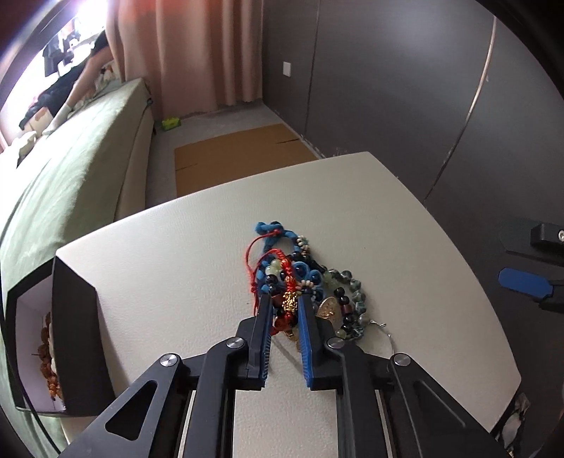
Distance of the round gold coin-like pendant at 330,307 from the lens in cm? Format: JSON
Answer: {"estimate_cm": 13.7}
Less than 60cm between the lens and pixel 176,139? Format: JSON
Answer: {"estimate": false}
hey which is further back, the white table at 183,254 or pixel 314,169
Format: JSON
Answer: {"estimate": "pixel 314,169"}
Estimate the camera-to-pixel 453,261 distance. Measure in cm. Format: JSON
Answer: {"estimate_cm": 17.1}
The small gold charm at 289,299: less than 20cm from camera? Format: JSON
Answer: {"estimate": true}
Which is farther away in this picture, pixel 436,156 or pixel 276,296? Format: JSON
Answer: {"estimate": "pixel 436,156"}
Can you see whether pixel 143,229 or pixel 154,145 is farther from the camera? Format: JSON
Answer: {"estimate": "pixel 154,145"}
